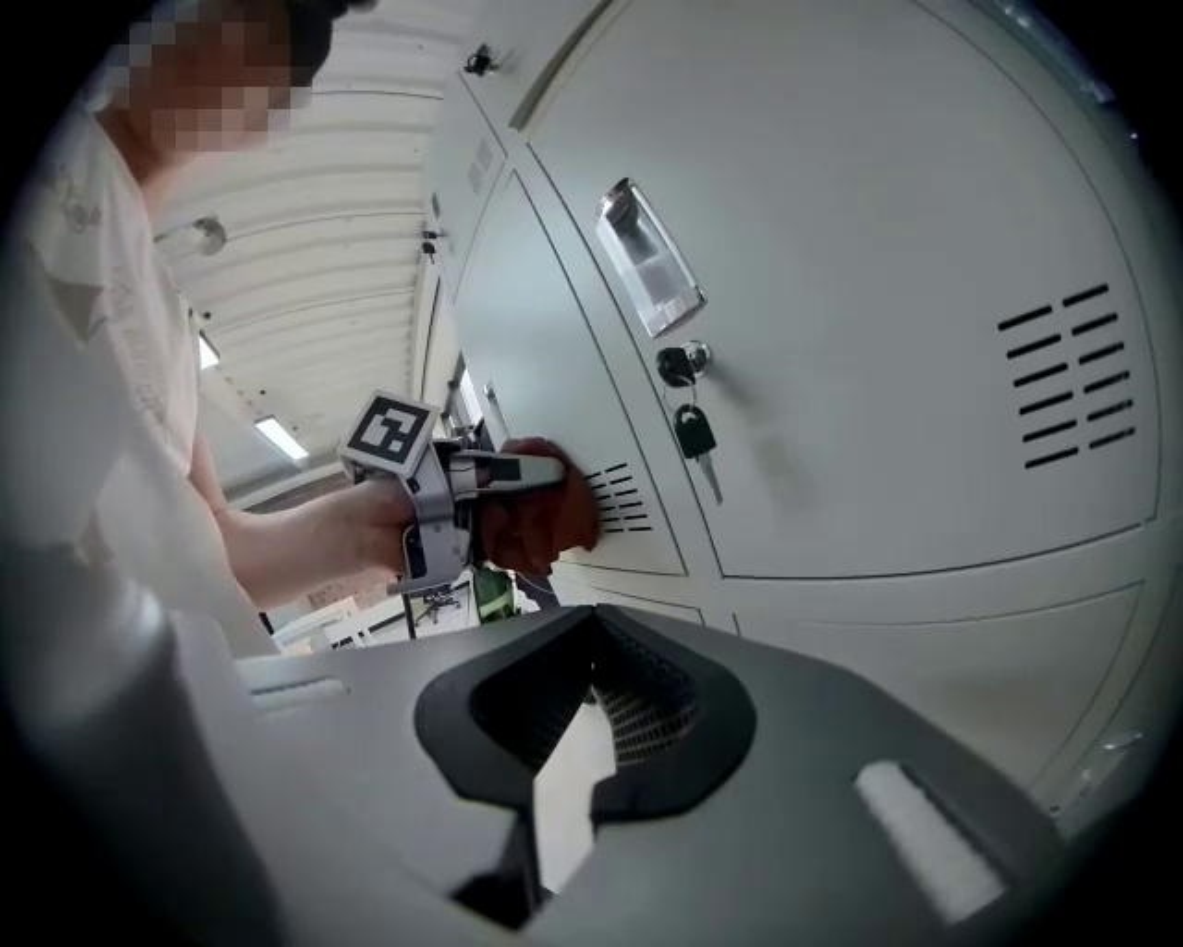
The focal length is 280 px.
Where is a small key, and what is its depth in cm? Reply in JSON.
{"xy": [692, 430], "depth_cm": 12.9}
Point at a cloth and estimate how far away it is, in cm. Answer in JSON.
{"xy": [527, 531], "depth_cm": 24.6}
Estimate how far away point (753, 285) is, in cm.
11.0
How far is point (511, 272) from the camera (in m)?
0.250
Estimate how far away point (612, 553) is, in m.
0.269
